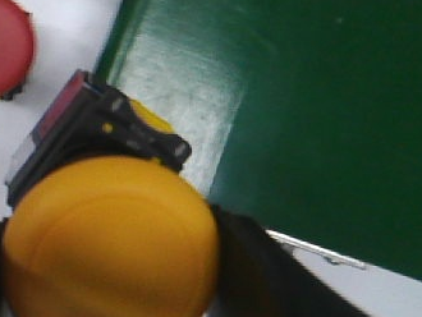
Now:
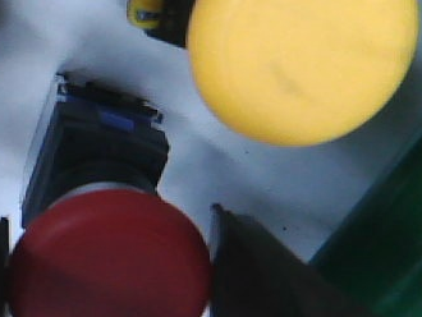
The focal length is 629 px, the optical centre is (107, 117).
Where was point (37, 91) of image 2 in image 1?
out of view
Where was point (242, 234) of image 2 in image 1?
on the gripper
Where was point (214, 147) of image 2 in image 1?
[78, 46]
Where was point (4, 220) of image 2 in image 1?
on the gripper
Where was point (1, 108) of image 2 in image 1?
out of view
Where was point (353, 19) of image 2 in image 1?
out of view
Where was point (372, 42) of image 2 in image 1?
out of view
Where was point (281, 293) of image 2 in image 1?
on the gripper
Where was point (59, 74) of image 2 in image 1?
out of view
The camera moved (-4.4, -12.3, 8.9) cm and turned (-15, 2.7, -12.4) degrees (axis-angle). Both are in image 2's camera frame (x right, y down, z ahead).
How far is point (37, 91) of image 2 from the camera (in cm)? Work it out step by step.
In image 1: out of view, so can't triangulate
Depth by eye ≈ 18.1 cm
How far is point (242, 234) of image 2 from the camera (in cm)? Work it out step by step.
In image 1: it moves with the camera, so can't triangulate
Depth by eye ≈ 10.6 cm
